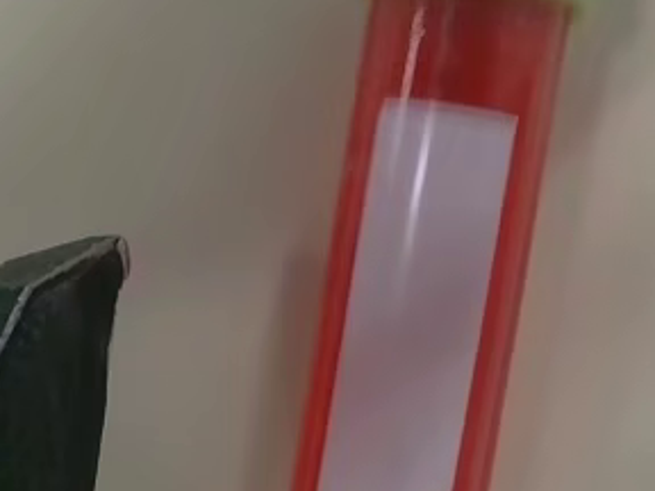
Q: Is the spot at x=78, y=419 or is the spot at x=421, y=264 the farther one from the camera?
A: The spot at x=421, y=264
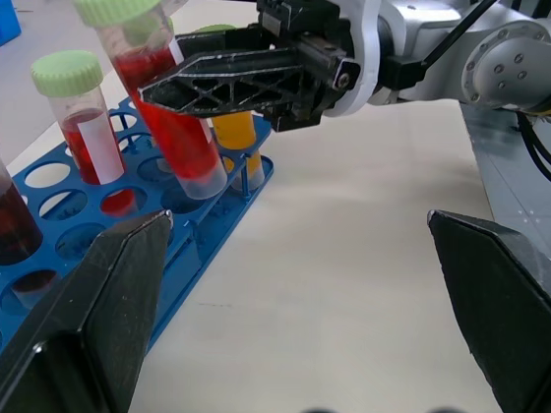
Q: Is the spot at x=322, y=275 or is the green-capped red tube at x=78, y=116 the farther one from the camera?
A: The spot at x=322, y=275
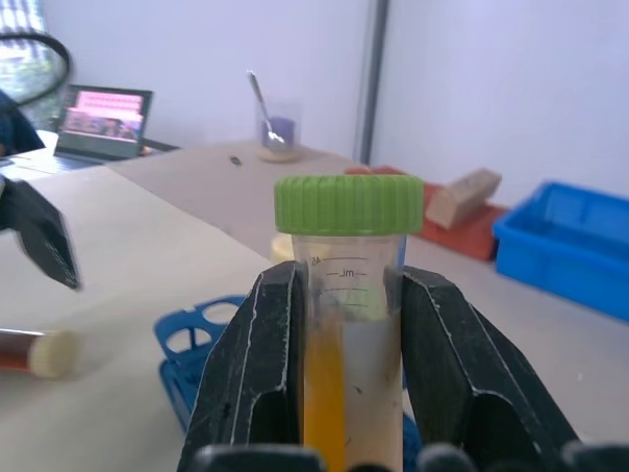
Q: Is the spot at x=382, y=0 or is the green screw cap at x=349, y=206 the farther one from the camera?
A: The spot at x=382, y=0
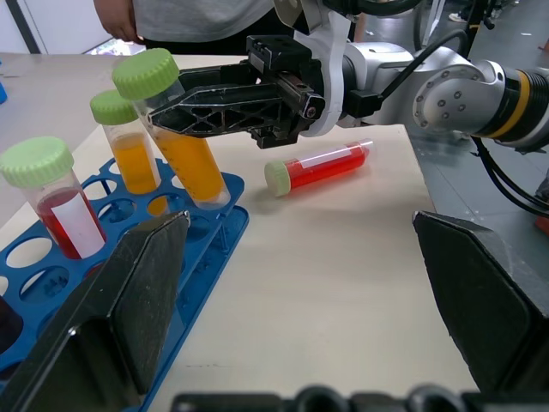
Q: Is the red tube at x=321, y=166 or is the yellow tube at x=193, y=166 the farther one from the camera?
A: The red tube
